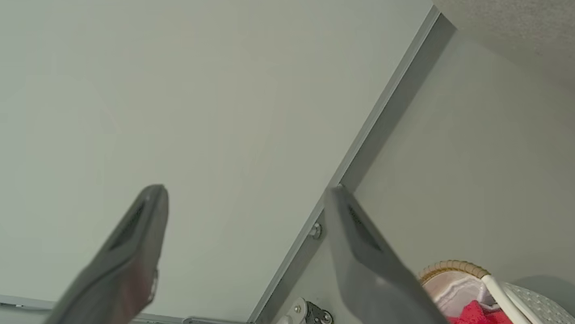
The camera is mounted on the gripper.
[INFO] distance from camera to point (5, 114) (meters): 0.55
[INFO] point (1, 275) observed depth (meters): 0.70
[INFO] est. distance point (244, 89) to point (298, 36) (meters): 0.12
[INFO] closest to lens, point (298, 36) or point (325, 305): point (298, 36)
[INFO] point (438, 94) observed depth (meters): 0.71
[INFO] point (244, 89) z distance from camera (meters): 0.65
